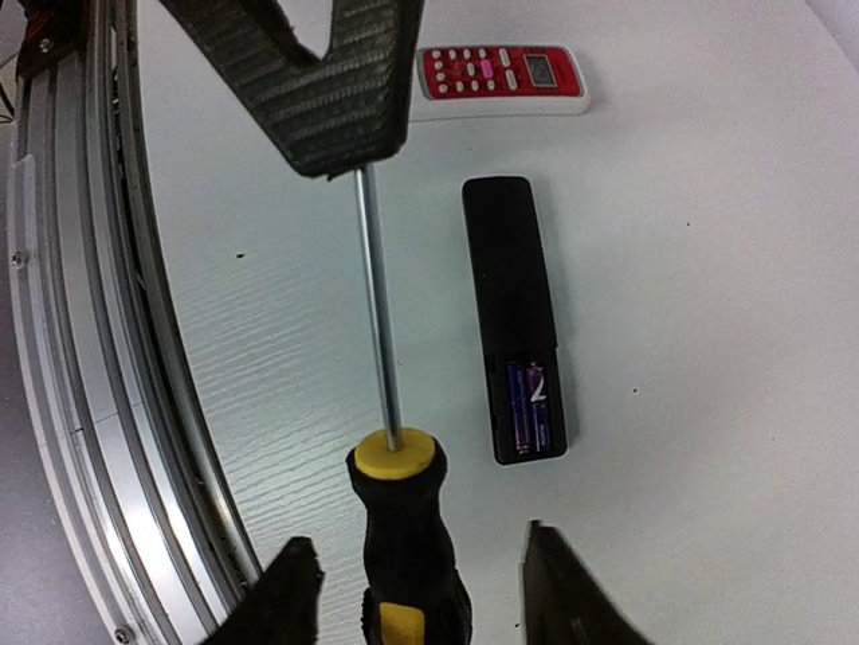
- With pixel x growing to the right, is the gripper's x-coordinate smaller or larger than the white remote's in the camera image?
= smaller
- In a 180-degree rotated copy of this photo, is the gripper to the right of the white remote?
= yes
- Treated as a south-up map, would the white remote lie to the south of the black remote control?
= yes
